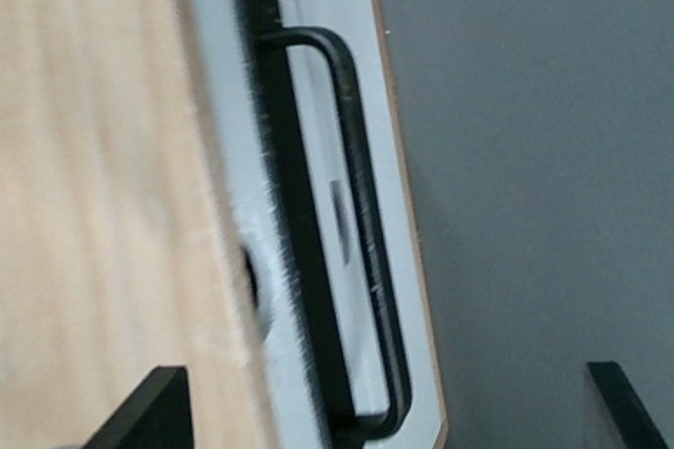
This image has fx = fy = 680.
What's the along-axis gap between the gripper tips and the black bar handle at (x=375, y=425), in inches? No need to be exact. Say it as you would aloud.
Four inches
For alignment with the black bar handle at (x=375, y=425), would you move the gripper left or right?
Left
From the camera's perspective on the wrist, up or down to point at the black bar handle at (x=375, y=425)?
Down
